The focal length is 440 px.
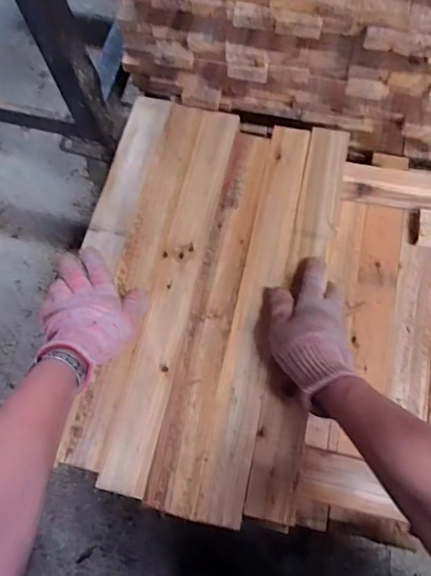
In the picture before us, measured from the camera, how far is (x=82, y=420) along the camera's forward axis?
488 millimetres

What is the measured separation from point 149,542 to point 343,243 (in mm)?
532

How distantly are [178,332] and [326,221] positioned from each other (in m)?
0.24

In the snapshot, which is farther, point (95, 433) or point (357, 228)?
point (357, 228)

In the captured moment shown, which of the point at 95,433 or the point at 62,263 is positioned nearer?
the point at 95,433

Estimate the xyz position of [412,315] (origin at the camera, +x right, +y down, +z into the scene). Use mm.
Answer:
(264, 37, 590)

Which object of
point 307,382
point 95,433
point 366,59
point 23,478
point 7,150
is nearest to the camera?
point 23,478

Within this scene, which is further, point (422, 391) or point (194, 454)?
point (422, 391)

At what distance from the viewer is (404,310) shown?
0.59m

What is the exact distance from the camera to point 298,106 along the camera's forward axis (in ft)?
2.08

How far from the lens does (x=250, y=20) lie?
1.712 feet

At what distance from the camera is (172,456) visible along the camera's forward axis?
47.4 centimetres

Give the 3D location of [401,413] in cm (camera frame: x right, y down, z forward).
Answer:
(15.6, 10.6, 37.1)

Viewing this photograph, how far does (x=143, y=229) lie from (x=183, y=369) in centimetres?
19.1

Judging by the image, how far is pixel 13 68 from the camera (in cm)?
95.1

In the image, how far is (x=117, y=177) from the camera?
23.79 inches

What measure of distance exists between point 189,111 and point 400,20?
290 mm

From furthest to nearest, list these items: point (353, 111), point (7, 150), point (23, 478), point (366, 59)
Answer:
point (7, 150) → point (353, 111) → point (366, 59) → point (23, 478)

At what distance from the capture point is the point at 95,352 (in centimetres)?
43.7

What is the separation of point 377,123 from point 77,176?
56.9cm

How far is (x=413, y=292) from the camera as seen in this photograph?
0.60 m

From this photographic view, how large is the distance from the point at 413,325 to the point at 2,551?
1.691 feet

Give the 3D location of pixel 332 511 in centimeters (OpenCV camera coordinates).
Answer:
(13.7, 26.2, 51.7)
